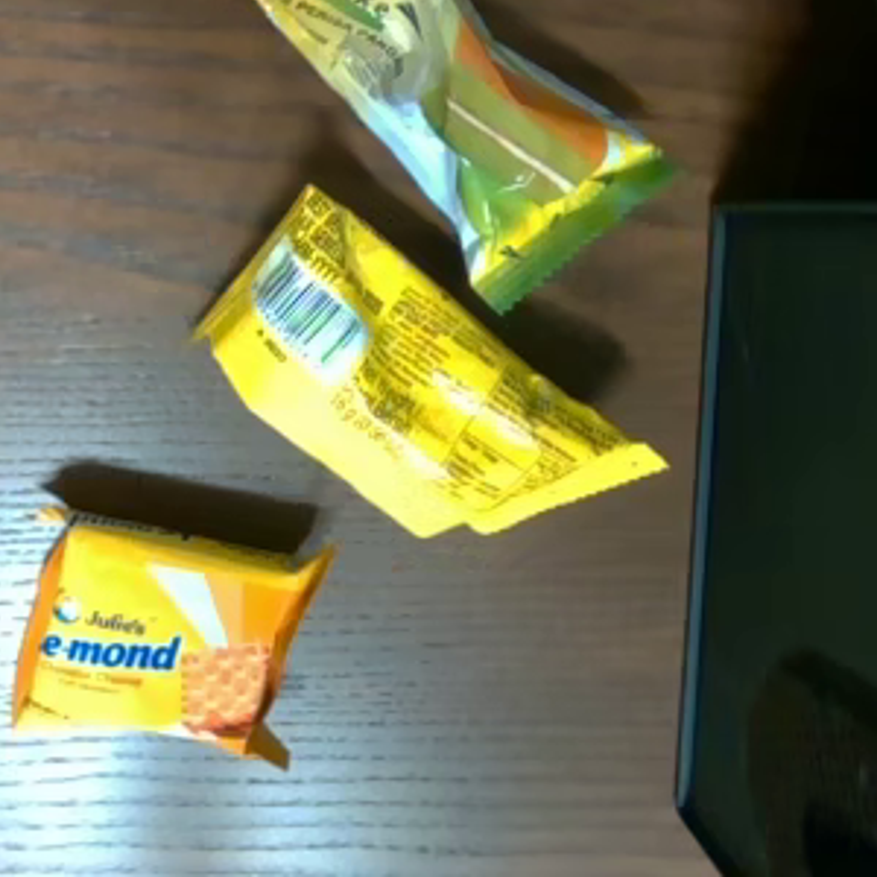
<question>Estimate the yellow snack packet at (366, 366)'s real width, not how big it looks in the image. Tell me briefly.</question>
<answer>Somewhere near 0.049 m.</answer>
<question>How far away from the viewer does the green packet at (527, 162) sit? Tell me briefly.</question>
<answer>0.211 m.</answer>
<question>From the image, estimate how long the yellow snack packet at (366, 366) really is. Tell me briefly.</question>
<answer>0.094 m, roughly.</answer>
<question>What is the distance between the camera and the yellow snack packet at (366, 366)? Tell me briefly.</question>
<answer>About 0.219 m.</answer>
